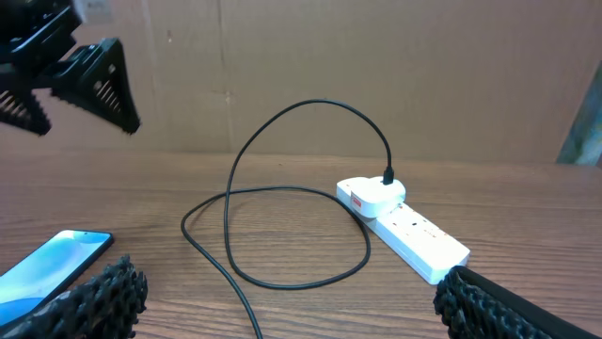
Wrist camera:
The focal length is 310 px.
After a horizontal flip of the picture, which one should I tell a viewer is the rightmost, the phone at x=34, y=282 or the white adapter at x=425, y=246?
The phone.
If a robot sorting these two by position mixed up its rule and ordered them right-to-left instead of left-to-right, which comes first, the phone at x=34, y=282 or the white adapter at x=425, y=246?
The white adapter.
